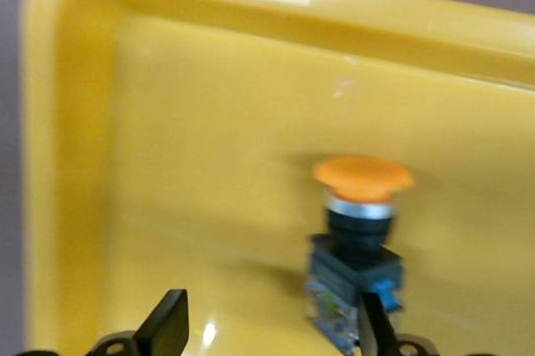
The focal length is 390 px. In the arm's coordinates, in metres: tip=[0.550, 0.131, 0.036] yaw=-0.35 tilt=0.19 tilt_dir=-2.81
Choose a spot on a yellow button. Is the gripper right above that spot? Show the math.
Yellow button: pixel (357, 252)
Going straight down, the gripper lands at: (291, 266)
Gap right in the image ≈ 0.034 m
Gap up in the image ≈ 0.023 m
Image right, in the arm's axes = (cos(yaw), sin(yaw)) = (cos(-0.35), sin(-0.35)) = (0.939, -0.343)
Image up, in the arm's axes = (-sin(yaw), cos(yaw)) = (0.343, 0.939)
Move = gap right · image right + gap up · image up = 0.034 · (0.939, -0.343) + 0.023 · (0.343, 0.939) = (0.040, 0.010) m
Target = tip + move = (0.550, 0.131) + (0.040, 0.010) = (0.590, 0.141) m
Length of the move = √(0.040² + 0.010²) = 0.041 m
Lined up (within 0.02 m)? 0.041 ≥ 0.02, so no
